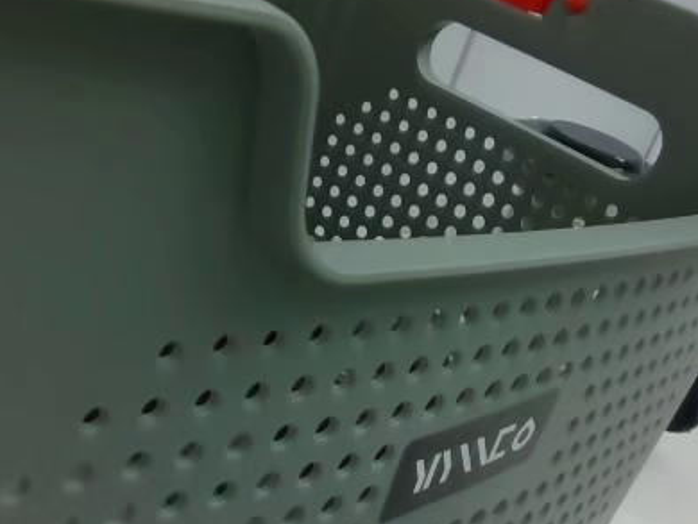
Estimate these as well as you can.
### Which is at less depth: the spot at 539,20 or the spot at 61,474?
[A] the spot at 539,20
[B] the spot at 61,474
B

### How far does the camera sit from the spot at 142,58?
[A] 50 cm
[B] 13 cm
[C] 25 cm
B

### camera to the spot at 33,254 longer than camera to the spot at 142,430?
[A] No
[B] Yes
A

